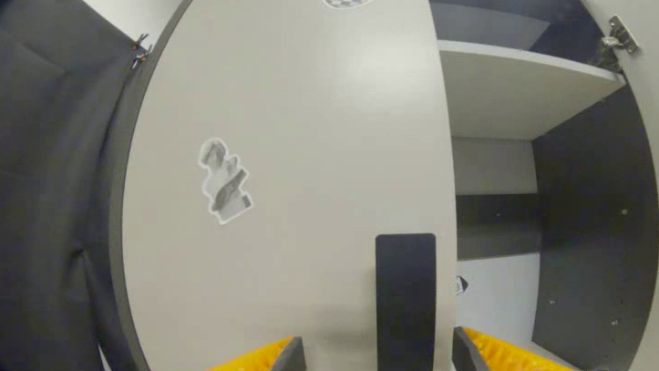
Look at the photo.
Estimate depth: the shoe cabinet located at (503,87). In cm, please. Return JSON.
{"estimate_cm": 28.5}

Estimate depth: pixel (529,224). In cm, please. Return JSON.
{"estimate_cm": 42.5}

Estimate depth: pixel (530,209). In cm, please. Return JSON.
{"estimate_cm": 42.7}

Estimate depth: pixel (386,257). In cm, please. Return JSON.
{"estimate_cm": 13.6}

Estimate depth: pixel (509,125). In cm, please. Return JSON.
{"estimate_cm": 39.1}

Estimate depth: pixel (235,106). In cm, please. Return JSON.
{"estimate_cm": 20.9}

